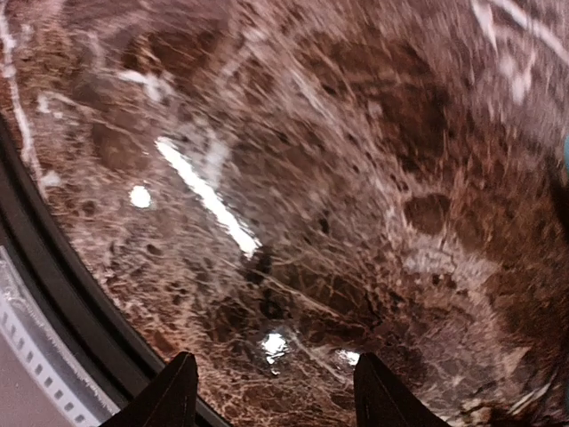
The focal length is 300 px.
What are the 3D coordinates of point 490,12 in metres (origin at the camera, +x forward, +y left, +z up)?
(0.083, -0.087, 0.082)

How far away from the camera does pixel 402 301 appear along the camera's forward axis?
0.341 feet

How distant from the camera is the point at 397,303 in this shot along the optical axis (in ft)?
0.34

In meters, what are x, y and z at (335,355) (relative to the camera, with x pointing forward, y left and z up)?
(0.111, -0.024, -0.056)

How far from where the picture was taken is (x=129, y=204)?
0.12 meters

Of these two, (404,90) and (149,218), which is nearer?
(404,90)

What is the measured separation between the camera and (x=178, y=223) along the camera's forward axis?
11.5cm

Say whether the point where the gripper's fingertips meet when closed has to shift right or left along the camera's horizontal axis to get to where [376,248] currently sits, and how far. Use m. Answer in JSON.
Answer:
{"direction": "right", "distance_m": 0.035}

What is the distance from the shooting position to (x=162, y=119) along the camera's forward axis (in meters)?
0.11

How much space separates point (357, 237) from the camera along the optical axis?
0.10 m

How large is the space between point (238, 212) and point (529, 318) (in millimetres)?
132

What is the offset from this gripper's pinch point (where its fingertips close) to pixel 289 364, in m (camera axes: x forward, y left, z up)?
(0.021, -0.005, -0.009)

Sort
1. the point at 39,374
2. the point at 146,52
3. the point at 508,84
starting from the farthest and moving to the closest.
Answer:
the point at 39,374 → the point at 146,52 → the point at 508,84

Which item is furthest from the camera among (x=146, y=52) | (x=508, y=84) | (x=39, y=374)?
(x=39, y=374)

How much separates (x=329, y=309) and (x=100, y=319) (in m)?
0.11

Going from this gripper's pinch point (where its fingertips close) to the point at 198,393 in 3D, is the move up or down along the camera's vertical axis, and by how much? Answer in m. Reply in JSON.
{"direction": "down", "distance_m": 0.033}

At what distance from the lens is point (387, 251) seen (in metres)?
0.10

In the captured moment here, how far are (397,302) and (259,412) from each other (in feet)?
0.27

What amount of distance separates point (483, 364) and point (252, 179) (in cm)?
12.6

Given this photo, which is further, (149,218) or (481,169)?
(149,218)

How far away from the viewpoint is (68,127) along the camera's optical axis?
120mm

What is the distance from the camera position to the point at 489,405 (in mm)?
102

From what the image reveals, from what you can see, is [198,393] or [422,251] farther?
[198,393]

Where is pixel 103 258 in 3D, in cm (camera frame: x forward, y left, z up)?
(12.4, 7.9, -2.0)

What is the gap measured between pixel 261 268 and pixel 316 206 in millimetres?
30

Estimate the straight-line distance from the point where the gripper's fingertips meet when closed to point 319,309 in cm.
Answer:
2.8

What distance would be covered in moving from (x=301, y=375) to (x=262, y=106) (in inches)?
4.22
